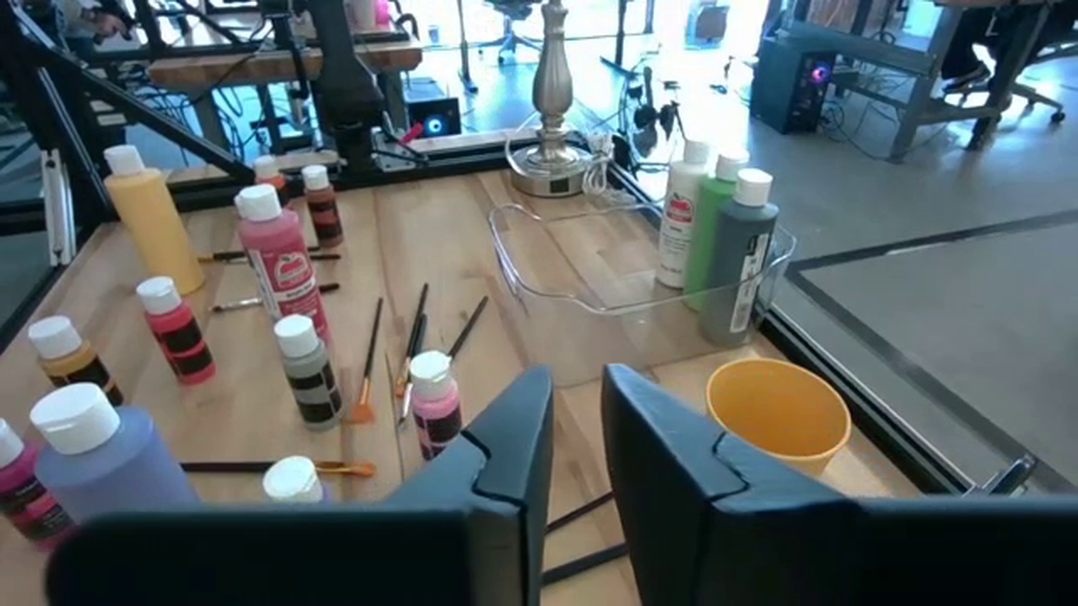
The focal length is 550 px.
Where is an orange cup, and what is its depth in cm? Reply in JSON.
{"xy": [772, 403], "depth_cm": 35.9}
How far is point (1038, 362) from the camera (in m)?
1.71
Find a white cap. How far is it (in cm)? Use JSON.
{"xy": [73, 414], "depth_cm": 24.7}
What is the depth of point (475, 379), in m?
0.50
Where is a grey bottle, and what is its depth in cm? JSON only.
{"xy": [750, 216], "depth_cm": 44.9}
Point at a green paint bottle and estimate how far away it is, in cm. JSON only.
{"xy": [716, 187], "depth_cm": 48.8}
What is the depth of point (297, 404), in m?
0.47
